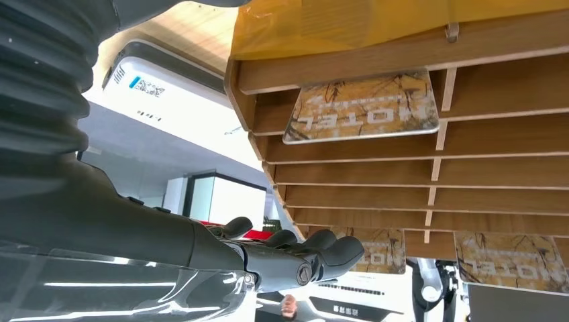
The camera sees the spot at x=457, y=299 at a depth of 1.82 metres.
